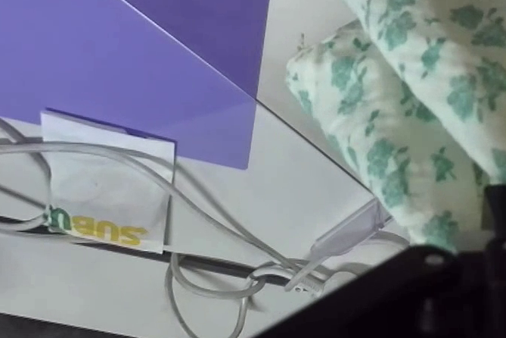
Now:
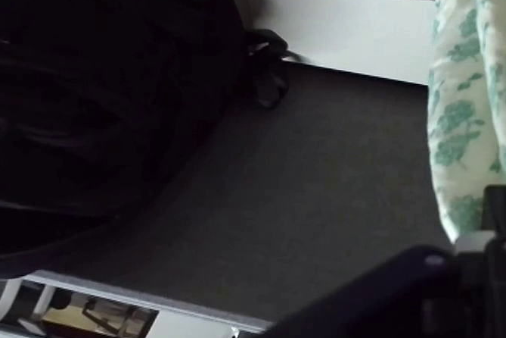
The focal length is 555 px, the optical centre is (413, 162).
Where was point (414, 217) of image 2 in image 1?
out of view
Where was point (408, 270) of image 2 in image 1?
on the gripper
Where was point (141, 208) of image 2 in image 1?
out of view
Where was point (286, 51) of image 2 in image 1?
out of view
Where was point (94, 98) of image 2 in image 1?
out of view
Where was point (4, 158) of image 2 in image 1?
out of view
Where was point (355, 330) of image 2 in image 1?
on the gripper
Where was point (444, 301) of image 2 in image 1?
on the gripper
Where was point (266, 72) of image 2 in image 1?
out of view
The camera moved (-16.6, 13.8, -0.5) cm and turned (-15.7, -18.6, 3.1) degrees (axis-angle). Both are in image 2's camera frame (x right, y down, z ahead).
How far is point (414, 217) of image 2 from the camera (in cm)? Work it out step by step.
Match in image 1: out of view, so can't triangulate
Depth ≈ 75.0 cm
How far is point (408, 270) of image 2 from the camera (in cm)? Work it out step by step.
Match in image 1: it moves with the camera, so can't triangulate
Depth ≈ 11.6 cm
